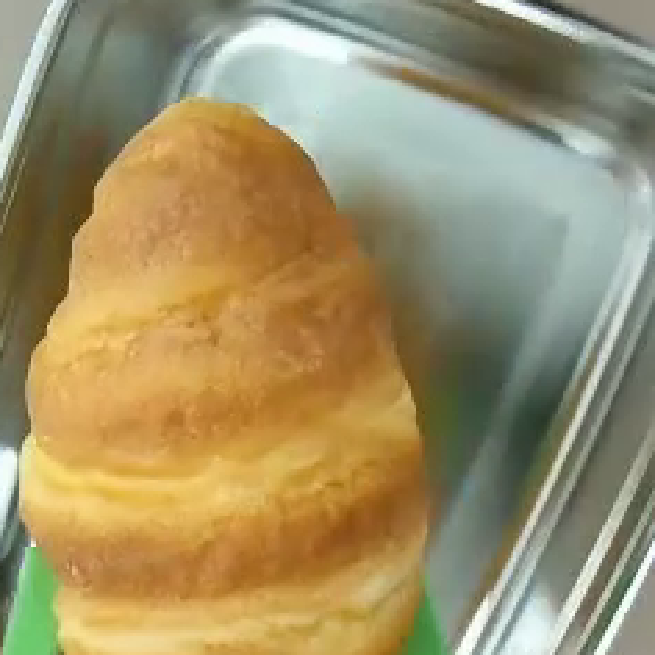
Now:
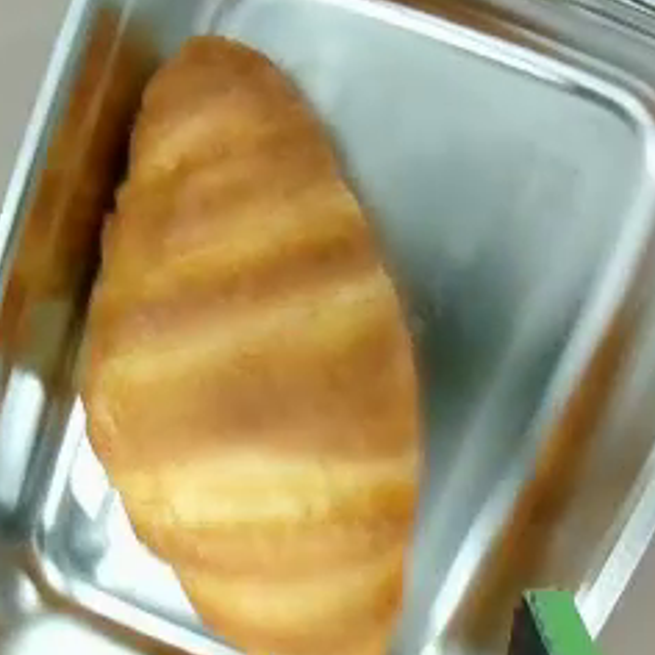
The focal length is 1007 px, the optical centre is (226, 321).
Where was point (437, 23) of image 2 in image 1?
[420, 72]
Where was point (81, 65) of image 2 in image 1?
[47, 115]
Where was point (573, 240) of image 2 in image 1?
[562, 295]
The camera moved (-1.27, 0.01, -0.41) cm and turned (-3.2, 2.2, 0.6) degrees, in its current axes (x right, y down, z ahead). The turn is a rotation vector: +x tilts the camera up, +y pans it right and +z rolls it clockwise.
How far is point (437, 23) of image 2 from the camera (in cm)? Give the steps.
Same point in image 1: (420, 72)
Lens distortion: too large to triangulate
Depth by eye ~ 20.2 cm
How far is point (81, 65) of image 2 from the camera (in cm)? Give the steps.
Same point in image 1: (47, 115)
Lens distortion: too large to triangulate
Depth by eye ~ 17.1 cm
